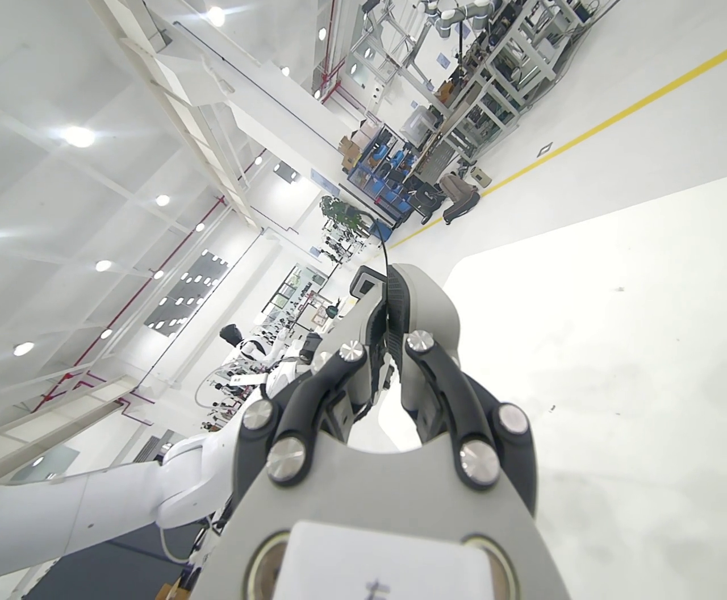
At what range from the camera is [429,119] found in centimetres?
395.1

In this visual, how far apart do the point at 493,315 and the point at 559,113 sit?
9.166 feet

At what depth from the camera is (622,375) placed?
0.323 m

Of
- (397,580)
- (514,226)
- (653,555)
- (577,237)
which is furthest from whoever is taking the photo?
(514,226)

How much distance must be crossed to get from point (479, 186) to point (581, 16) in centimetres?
240.7

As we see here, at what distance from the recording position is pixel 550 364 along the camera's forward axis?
40.8cm

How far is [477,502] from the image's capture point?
52mm

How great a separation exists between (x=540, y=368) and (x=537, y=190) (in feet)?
6.447

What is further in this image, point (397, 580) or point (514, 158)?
point (514, 158)

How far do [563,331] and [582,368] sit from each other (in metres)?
0.071

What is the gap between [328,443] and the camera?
62 mm

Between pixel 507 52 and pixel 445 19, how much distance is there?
898mm

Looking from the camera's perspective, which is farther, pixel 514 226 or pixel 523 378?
pixel 514 226

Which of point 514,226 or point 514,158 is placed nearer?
point 514,226

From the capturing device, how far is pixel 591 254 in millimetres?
463

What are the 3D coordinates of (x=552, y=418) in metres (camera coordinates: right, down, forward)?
(0.237, 0.196, 0.360)

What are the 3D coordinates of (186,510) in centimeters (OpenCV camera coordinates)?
(-32.9, 38.0, 41.8)

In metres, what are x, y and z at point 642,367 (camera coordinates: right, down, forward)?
(0.315, 0.106, 0.311)

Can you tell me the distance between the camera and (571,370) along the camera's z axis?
1.230 feet

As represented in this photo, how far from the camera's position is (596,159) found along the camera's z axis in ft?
5.248

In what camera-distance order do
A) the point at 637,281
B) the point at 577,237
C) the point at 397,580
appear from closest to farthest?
the point at 397,580 < the point at 637,281 < the point at 577,237

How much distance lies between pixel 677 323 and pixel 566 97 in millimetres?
3115

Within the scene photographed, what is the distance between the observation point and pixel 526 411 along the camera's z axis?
39.5 cm
